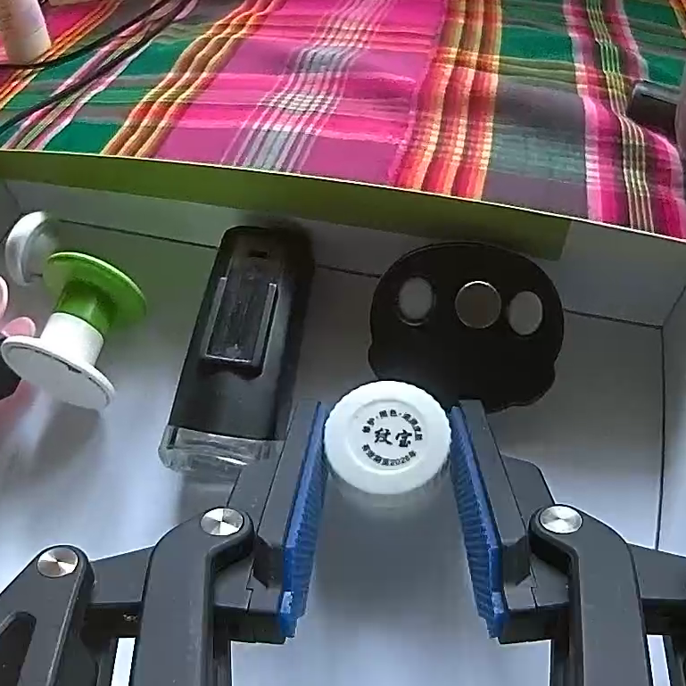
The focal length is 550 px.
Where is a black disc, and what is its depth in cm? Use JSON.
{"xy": [467, 318], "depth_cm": 12.2}
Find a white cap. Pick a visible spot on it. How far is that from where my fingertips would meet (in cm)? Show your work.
Where the fingertips would meet: at (388, 430), depth ≈ 12.9 cm
White cap: at (387, 438), depth ≈ 10.9 cm
Ahead = object depth - fingertip depth = 10.9 - 12.9 = -2.0 cm
Right of the fingertips ≈ 0.0 cm
Down from the fingertips ≈ -0.4 cm
Distance = sqrt(ahead^2 + right^2 + down^2) = sqrt((-2.0)^2 + 0.0^2 + (-0.4)^2) = 2.0 cm
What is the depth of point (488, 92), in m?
0.215
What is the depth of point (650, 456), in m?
0.120
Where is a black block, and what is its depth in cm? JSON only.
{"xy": [244, 332], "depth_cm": 12.4}
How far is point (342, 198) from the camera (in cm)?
13.9
